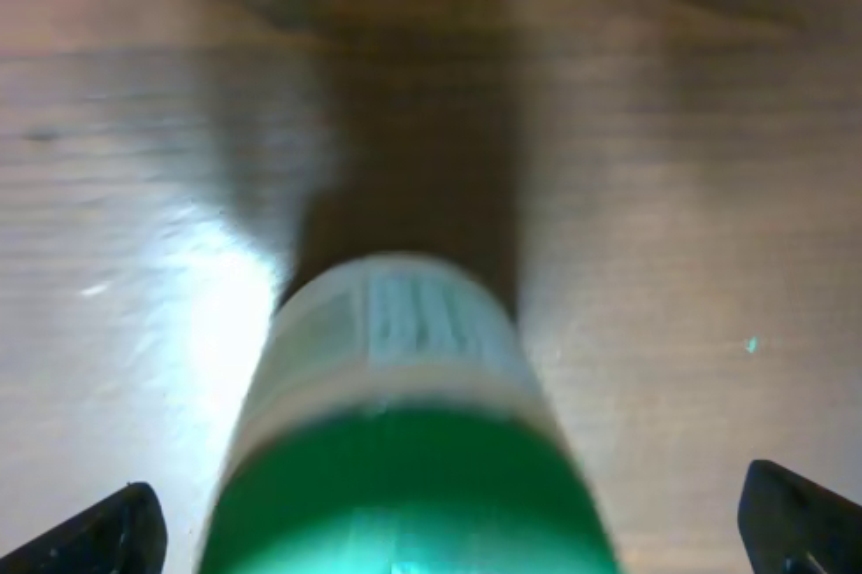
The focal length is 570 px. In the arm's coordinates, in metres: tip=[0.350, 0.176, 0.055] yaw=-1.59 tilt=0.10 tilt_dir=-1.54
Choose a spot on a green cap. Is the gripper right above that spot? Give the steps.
Green cap: at (411, 474)
Where the gripper would land: (416, 346)
Gap right in the picture ~ -0.005 m
Gap up in the picture ~ 0.021 m, ignoring height (the point only appears below the landing spot because of the viewpoint)
Picture right, in the arm's axes = (cos(yaw), sin(yaw)) = (cos(-1.59), sin(-1.59)) = (-0.019, -1.000)
Picture up, in the arm's axes = (-sin(yaw), cos(yaw)) = (1.000, -0.019)
Move = gap right * picture right + gap up * picture up = -0.005 * (-0.019, -1.000) + 0.021 * (1.000, -0.019) = (0.021, 0.005) m
Goal = tip + move = (0.350, 0.176) + (0.021, 0.005) = (0.371, 0.181) m
Distance to move = sqrt(0.021**2 + 0.005**2) = 0.022 m
Lined up (within 0.02 m)? 0.022 >= 0.02, so no
